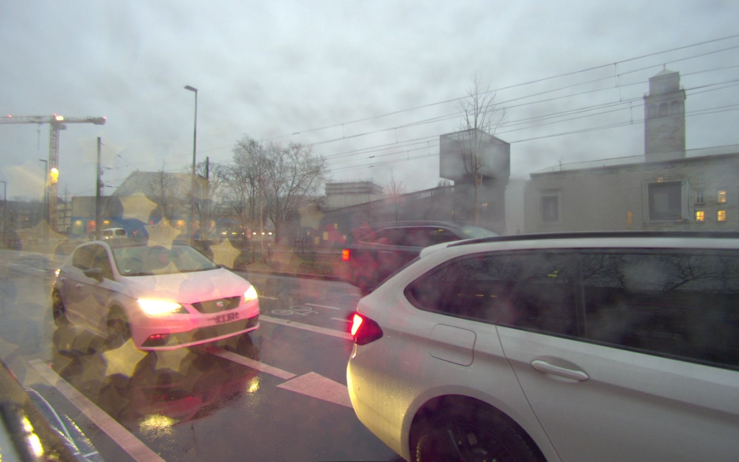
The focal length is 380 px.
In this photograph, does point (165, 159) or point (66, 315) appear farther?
point (165, 159)

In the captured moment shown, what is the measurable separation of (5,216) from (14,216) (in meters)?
3.88

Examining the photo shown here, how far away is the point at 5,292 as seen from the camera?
1059 centimetres

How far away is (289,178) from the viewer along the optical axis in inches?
2842

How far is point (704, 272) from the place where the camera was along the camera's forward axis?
5.14ft

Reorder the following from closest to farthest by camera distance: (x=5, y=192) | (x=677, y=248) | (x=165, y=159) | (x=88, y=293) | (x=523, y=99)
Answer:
(x=677, y=248) → (x=523, y=99) → (x=88, y=293) → (x=165, y=159) → (x=5, y=192)

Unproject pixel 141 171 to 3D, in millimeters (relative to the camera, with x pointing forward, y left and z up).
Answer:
(36499, 21108, 5337)

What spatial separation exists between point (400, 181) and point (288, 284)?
52.6 ft

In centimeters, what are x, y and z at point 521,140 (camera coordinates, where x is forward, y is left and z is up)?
(228, -94, 51)

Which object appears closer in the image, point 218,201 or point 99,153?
point 99,153

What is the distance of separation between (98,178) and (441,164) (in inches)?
1360

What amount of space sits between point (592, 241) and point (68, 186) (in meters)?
44.9

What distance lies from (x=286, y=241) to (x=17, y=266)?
149ft

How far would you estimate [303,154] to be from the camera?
7958 centimetres

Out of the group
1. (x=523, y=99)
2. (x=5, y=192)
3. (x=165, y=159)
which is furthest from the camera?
(x=5, y=192)

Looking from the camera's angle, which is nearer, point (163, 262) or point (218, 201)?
point (163, 262)

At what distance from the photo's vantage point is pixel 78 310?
552cm

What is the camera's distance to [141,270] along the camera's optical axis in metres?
7.11

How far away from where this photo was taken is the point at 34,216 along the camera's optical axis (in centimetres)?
4292

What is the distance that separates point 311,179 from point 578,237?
77.6 meters

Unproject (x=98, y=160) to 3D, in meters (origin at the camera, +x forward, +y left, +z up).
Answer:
(33.69, 23.28, 5.88)

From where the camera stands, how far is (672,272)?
1608 millimetres

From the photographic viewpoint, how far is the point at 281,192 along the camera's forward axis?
72591 millimetres
